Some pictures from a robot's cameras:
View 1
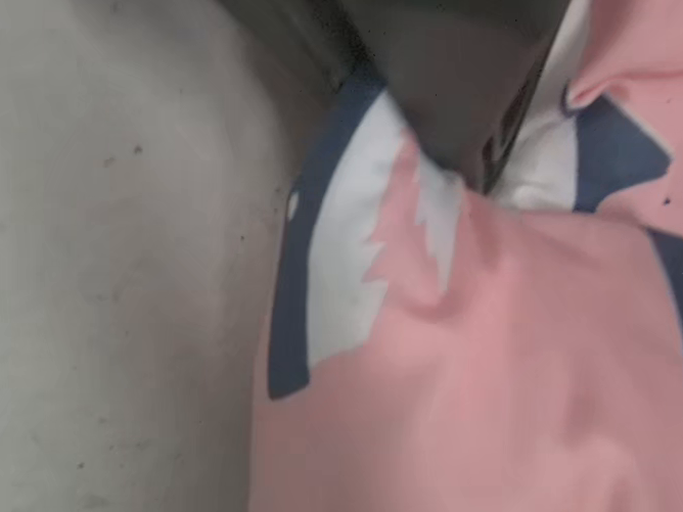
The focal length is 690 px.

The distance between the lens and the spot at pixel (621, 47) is 5 in.
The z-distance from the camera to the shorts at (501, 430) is 3 in.
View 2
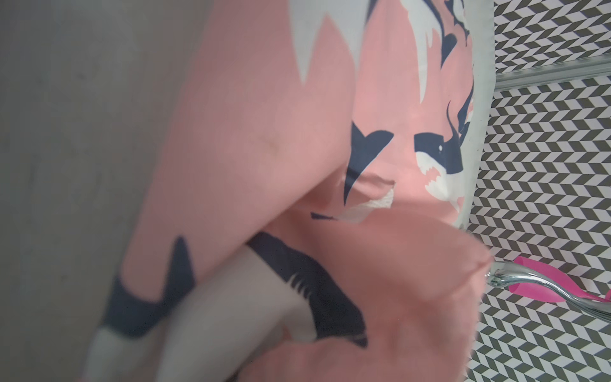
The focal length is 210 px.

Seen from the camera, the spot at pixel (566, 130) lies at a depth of 21 in.
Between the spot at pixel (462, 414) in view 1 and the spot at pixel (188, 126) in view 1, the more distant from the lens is the spot at pixel (188, 126) in view 1.
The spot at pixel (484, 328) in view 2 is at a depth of 22 in.
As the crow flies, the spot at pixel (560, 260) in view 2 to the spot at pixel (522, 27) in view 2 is 20 in.
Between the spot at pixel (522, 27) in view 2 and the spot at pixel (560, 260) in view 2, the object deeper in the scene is the spot at pixel (560, 260) in view 2.
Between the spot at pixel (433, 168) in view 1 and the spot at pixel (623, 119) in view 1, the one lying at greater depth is the spot at pixel (623, 119) in view 1.
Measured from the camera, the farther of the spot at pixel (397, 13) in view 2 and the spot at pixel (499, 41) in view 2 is the spot at pixel (499, 41) in view 2.
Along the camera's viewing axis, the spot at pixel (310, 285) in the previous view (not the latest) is 3 in out.
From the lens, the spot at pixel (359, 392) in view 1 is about 3 in away.
